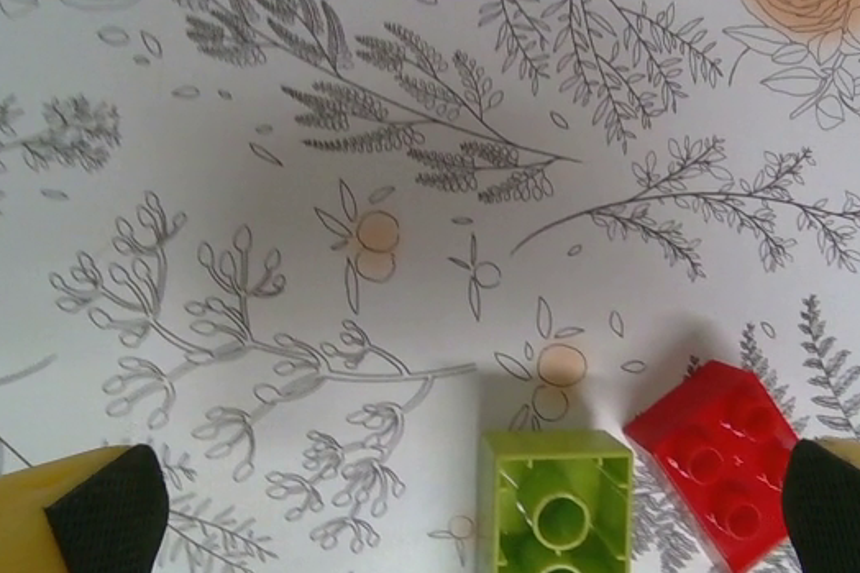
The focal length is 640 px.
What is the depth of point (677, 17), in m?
0.171
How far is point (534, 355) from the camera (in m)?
0.164
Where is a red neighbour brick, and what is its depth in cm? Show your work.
Location: (719, 458)
Opposite edges: (683, 500), (787, 422)
Size in pixels = sqrt((787 - 683)**2 + (500 - 422)**2) = 130 px
Real size ~ 3.1 cm
Depth = focal length * real size / size in pixels = 640 * 3.1 / 130 = 15.3 cm
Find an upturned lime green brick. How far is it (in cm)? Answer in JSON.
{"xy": [553, 534], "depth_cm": 14.5}
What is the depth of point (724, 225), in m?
0.171
